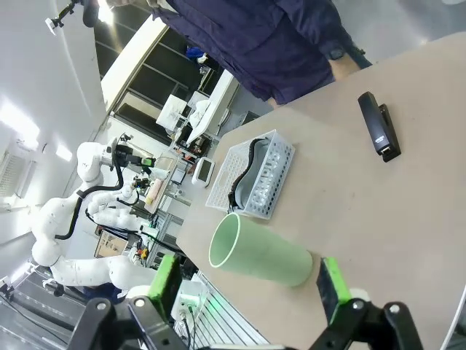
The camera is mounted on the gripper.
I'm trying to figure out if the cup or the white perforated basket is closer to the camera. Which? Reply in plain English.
The nearer to the camera, of the cup and the white perforated basket, is the cup.
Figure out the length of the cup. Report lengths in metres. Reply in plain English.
From one end to the other, the cup is roughly 0.172 metres.
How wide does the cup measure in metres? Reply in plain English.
Edge to edge, the cup spans 0.076 metres.
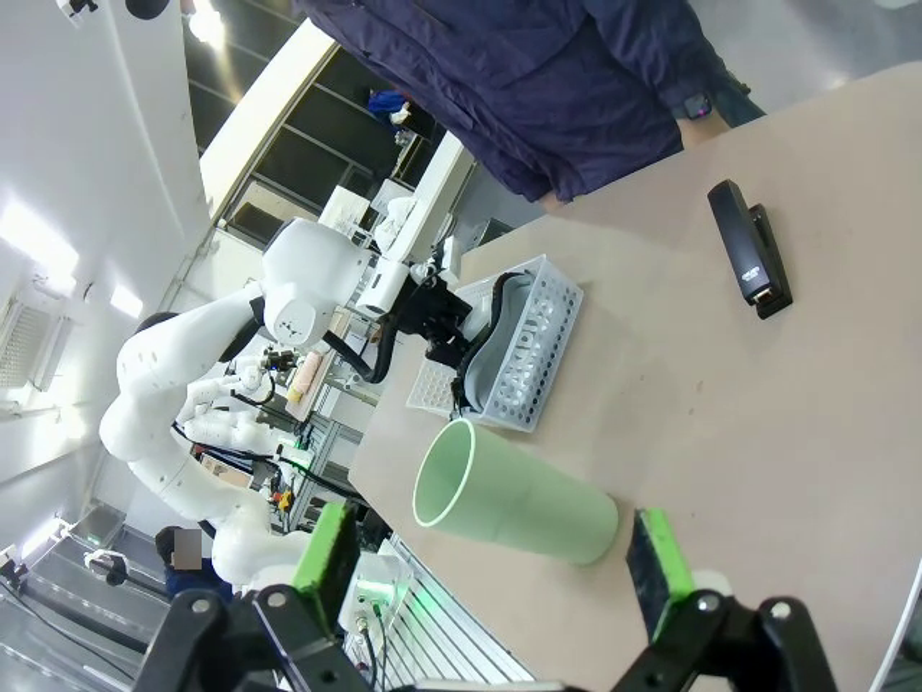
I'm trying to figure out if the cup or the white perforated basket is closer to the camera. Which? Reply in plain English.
The nearer to the camera, of the cup and the white perforated basket, is the cup.
